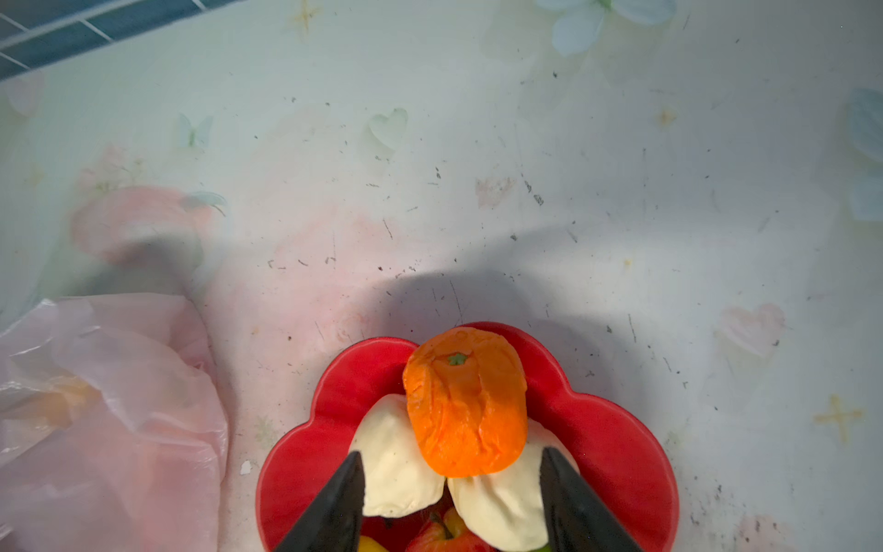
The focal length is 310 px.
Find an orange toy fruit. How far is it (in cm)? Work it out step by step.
Position in the image: (464, 372)
Endpoints: (407, 409), (525, 393)
Size in pixels = sqrt((525 - 407)**2 + (409 - 393)**2) = 119 px
Real size ~ 5.7 cm
Depth = focal length * real size / size in pixels = 310 * 5.7 / 119 = 14.8 cm
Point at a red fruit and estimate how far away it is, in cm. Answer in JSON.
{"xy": [439, 533], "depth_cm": 19.4}
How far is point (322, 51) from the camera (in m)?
0.279
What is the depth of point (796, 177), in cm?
20.9
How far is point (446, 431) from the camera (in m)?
0.135
